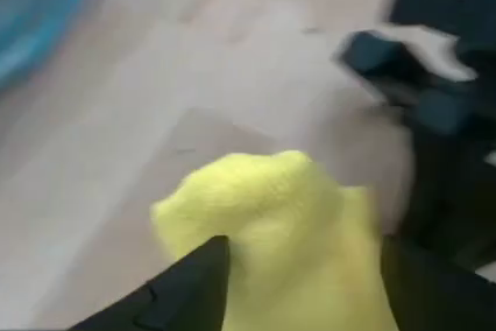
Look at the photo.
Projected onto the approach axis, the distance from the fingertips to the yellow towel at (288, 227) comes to 2 cm.
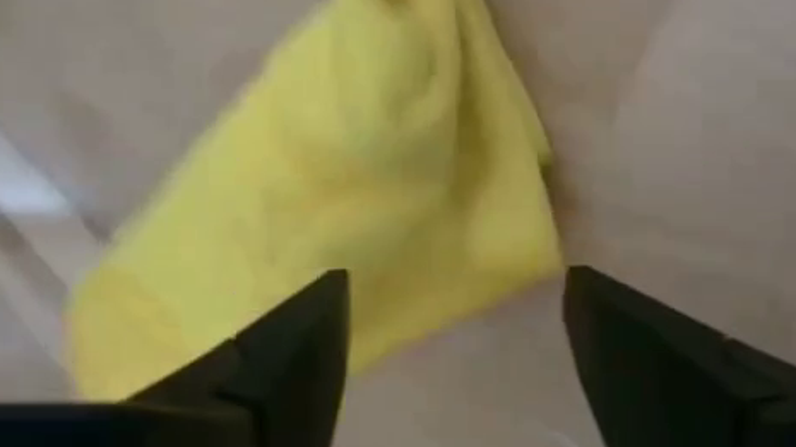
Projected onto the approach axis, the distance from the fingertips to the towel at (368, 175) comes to 4 cm.
